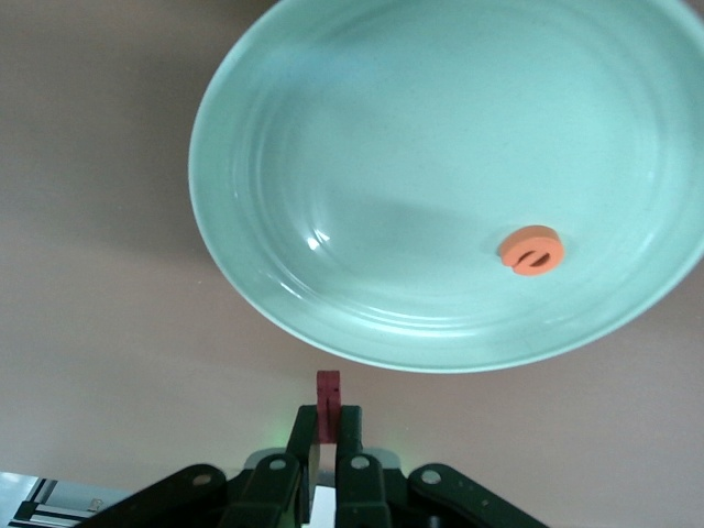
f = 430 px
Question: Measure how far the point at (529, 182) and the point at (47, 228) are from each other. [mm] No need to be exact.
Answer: 241 millimetres

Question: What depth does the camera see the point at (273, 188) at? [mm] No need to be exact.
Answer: 181 millimetres

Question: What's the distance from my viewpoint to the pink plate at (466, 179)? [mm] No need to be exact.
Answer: Not in frame

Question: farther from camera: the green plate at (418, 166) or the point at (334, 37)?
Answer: The green plate at (418, 166)

